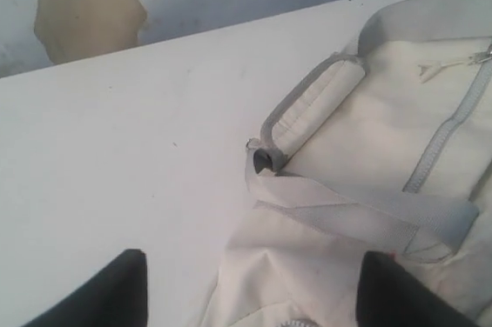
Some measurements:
1. For the padded handle wrap at (313,103), what's the left/right correction for the gripper? (Unit: inches)
Roughly 2.2 inches right for the padded handle wrap at (313,103).
2. Question for the scene: gripper goes 27 inches ahead in its facing direction — is the padded handle wrap at (313,103) still beyond it?
No
